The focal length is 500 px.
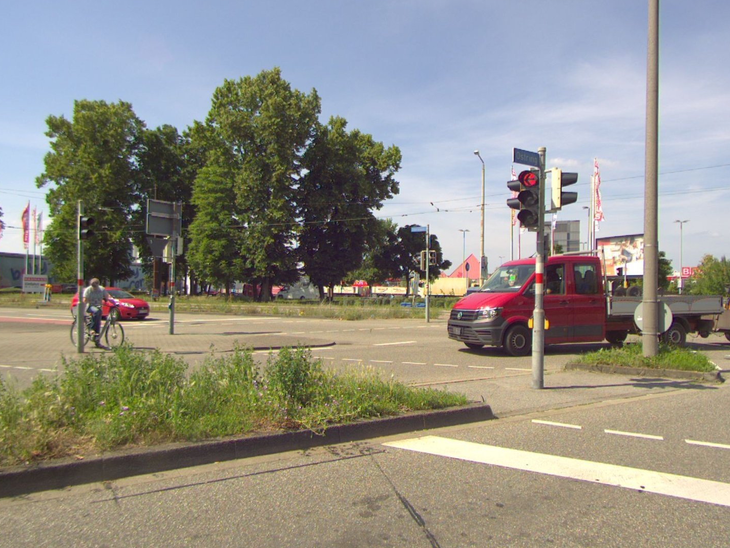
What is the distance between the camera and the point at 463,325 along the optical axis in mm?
12853

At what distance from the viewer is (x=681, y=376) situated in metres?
8.53

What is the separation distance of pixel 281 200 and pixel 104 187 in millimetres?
30436

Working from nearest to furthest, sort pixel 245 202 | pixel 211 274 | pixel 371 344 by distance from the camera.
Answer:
pixel 371 344
pixel 211 274
pixel 245 202

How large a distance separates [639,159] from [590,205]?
35.9 meters

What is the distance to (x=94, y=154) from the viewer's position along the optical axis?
5334 cm

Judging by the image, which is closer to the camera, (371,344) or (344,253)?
(371,344)

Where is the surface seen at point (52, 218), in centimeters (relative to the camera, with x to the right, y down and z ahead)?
(-3918, -677, 6099)

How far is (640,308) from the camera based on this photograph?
30.1ft

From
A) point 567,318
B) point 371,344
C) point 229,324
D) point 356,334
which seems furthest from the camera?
point 229,324

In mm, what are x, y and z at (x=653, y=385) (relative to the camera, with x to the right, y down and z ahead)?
(4252, 1591, 7724)

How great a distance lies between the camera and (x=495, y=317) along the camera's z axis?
1177cm

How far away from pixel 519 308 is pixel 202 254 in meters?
40.6

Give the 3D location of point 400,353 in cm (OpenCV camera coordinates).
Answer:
(79, 172, 1143)

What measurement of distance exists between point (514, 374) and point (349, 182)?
4343 cm

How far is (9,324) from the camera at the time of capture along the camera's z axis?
17.8 metres

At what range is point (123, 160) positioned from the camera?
66.7m

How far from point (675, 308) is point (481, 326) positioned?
17.2 feet

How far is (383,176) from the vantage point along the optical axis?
174ft

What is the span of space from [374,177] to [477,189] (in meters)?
18.7

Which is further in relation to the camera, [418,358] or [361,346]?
[361,346]

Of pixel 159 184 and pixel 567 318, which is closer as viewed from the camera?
pixel 567 318

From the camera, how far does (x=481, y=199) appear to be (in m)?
37.8
